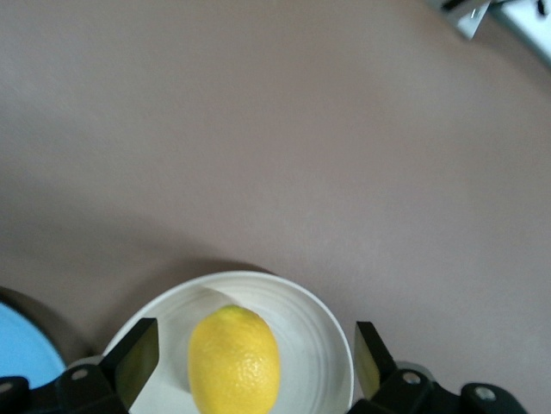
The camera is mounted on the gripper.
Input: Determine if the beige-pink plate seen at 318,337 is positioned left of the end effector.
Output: No
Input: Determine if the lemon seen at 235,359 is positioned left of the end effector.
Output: Yes
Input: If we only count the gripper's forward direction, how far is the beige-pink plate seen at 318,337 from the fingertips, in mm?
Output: Around 97 millimeters forward.
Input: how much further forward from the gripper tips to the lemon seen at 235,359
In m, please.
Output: I'd say 0.026 meters.
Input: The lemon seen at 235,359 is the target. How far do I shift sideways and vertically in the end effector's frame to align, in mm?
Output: Move 14 millimeters left and 26 millimeters down.
